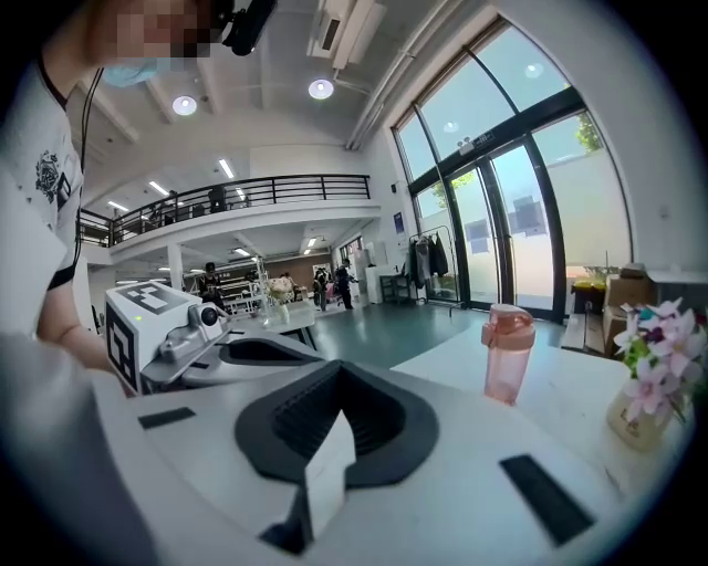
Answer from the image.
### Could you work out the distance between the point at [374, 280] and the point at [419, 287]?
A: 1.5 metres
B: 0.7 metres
A

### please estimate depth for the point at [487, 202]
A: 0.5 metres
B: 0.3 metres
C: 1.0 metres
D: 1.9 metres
D

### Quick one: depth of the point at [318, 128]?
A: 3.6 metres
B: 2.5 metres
A

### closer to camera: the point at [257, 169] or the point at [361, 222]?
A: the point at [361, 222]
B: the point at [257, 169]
B

